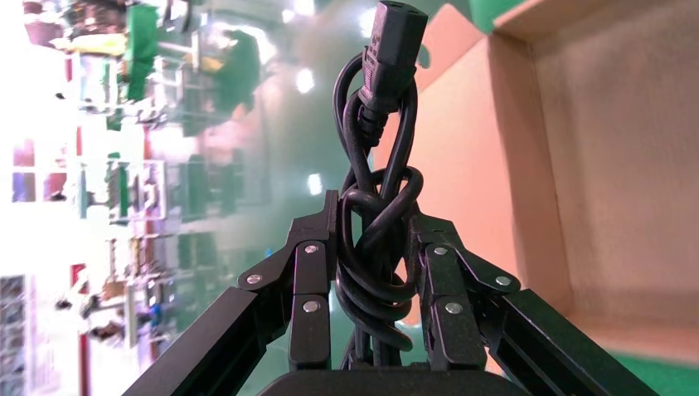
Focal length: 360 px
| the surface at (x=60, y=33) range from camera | 4.50 m |
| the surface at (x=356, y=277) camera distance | 0.14 m |
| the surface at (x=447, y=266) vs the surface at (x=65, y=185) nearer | The surface at (x=447, y=266) |
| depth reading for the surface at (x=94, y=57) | 4.68 m |
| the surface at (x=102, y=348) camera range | 4.49 m |
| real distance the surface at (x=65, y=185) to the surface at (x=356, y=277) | 5.57 m |
